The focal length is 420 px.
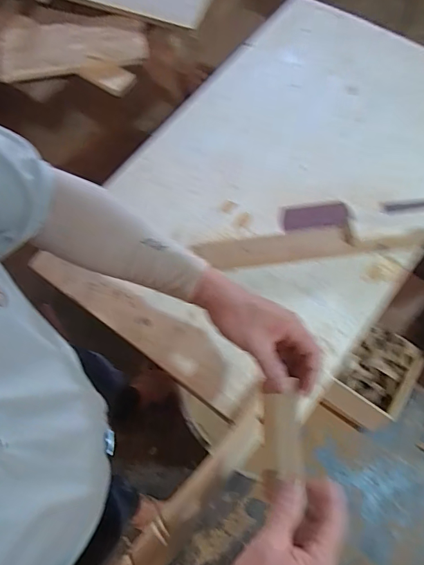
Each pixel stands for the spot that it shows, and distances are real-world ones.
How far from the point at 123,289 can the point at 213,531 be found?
1056 mm

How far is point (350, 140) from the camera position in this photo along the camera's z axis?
0.813 metres

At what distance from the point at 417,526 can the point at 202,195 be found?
136.3cm

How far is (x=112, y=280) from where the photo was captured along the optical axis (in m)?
0.701

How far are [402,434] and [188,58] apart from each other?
1.453 m

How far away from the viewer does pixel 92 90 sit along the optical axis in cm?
227.5

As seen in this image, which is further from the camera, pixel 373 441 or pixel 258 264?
pixel 373 441

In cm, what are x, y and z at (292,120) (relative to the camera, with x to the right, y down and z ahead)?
(15.7, -31.4, 84.2)

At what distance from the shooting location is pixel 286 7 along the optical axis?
0.967 m

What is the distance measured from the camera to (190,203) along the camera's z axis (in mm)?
765

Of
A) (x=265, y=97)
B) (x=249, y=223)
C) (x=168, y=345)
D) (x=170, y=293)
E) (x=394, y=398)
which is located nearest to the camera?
(x=170, y=293)

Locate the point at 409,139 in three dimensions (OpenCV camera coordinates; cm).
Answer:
(37.3, -26.7, 81.0)

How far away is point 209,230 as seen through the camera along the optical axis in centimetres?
72.8

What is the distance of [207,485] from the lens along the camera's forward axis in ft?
1.807

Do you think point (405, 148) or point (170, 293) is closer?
point (170, 293)

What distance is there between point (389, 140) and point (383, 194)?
0.123 meters

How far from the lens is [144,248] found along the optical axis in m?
0.496

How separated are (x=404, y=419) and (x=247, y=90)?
4.036 feet

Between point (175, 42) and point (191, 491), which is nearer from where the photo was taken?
point (191, 491)

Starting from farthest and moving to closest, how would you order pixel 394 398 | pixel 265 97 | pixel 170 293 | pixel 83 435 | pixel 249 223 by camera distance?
pixel 394 398 → pixel 265 97 → pixel 249 223 → pixel 170 293 → pixel 83 435

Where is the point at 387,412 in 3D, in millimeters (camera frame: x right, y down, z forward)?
(565, 419, 1323)

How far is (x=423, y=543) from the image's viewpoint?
1353 millimetres

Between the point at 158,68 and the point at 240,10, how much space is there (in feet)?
1.099
